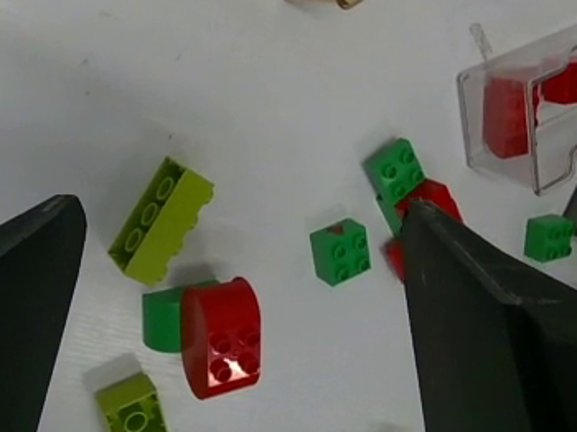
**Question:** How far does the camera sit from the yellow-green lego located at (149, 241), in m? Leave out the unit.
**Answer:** 0.333

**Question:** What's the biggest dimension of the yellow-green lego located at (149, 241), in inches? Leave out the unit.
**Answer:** 2.5

